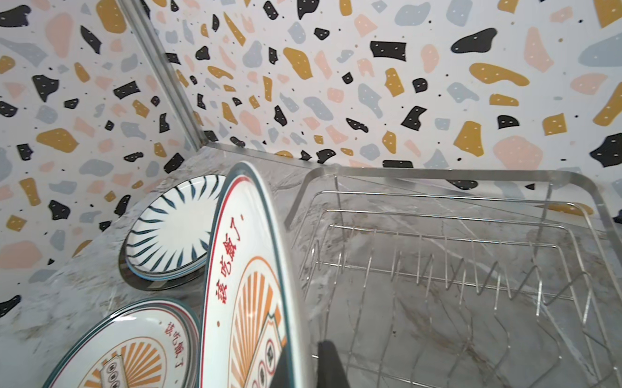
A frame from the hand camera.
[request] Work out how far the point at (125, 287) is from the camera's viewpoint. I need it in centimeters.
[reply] Roughly 50.5 cm.
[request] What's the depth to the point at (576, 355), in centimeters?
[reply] Roughly 30.8 cm.
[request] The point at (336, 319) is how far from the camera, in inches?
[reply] Roughly 15.2 in.
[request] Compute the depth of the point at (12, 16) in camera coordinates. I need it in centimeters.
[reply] Roughly 50.6 cm.
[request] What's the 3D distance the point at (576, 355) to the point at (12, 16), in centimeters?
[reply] Roughly 88.4 cm.
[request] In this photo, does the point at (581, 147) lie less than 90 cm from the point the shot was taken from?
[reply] Yes.
